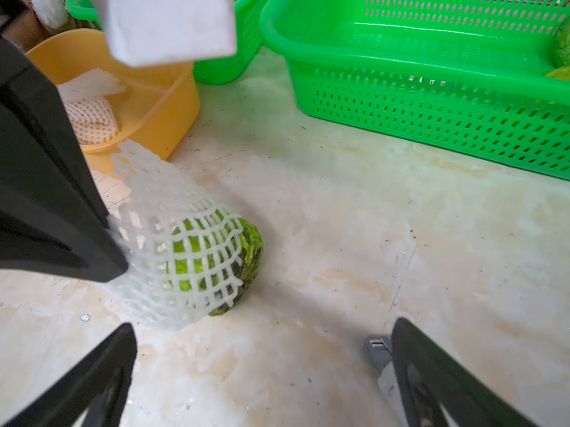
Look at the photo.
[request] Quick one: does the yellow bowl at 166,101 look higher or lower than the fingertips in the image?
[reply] higher
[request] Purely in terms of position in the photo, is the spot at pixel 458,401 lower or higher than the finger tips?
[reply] lower
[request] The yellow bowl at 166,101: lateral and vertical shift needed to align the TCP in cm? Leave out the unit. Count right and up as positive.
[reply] -9, +5
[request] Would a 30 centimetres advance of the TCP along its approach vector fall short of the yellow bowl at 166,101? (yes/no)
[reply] no
